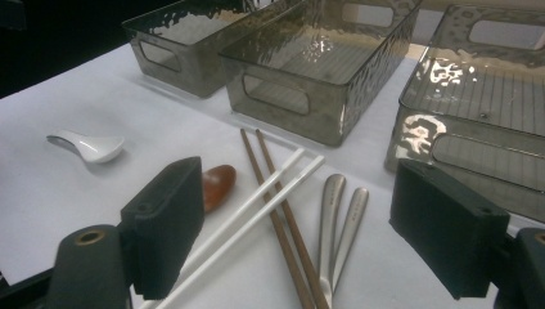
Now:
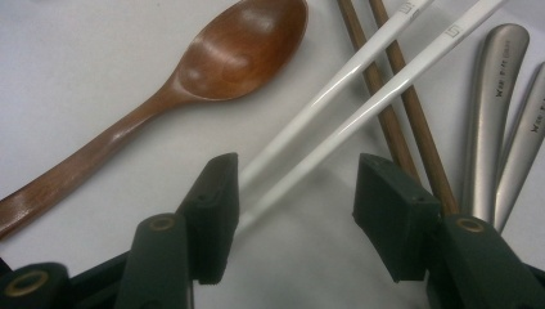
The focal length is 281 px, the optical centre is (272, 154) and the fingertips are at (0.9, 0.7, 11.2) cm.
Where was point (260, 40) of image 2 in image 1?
[213, 187]
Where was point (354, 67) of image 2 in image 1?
[256, 193]
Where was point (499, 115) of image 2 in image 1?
[333, 213]
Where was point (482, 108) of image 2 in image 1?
[324, 211]
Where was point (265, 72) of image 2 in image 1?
[214, 202]
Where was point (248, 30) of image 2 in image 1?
[207, 183]
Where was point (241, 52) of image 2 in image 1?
[203, 193]
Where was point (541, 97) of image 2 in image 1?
[356, 204]
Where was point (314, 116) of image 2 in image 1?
[237, 218]
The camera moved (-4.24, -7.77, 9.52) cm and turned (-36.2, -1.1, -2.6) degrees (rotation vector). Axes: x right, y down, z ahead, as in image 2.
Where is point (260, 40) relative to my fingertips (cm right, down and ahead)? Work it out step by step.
Same point in image 1: (213, 187)
Lens distortion: small
Corrected for the turn = (213, 187) rotated by (36.2, 1.1, 2.6) degrees = (214, -8)
Shift in y = -8 - 40 = -48 px
Pixels from centre = -8 - 154 = -162 px
Depth = (focal length · move down - pixels from centre · move ahead) / shift = (281 · (-7.77) - (-162) · 9.52) / (-48) = (-2183.37 - (-1542.24)) / (-48) = -641.13 / (-48) = 13.4 cm
Right of the camera = (x - centre x) · depth / focal length = (260 - 272) · 13.4 / 281 = -0.6 cm
Down from the camera = (y - centre y) · depth / focal length = (40 - 154) · 13.4 / 281 = -5.4 cm
From the fingertips = (right, down, depth) - fingertips = (-0.6, -5.4, 13.4) - (0.9, 0.7, 11.2) = (-1.5, -6.1, 2.2) cm
Between the fingers? no
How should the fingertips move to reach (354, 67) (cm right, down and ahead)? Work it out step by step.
Same point in image 1: (256, 193)
Lens distortion: small
Corrected for the turn = (256, 193) rotated by (36.2, 1.1, 2.6) degrees = (262, 2)
Shift in x = 262 - 354 = -92 px
Pixels from centre = 262 - 272 = -10 px
Depth = (focal length · move right - pixels from centre · move ahead) / shift = (281 · (-4.24) - (-10) · 9.52) / (-92) = (-1191.44 - (-95.2)) / (-92) = -1096.24 / (-92) = 11.9 cm
Right of the camera = (x - centre x) · depth / focal length = (354 - 272) · 11.9 / 281 = 3.5 cm
Down from the camera = (y - centre y) · depth / focal length = (67 - 154) · 11.9 / 281 = -3.7 cm
From the fingertips = (right, down, depth) - fingertips = (3.5, -3.7, 11.9) - (0.9, 0.7, 11.2) = (2.6, -4.4, 0.7) cm
Between the fingers? no
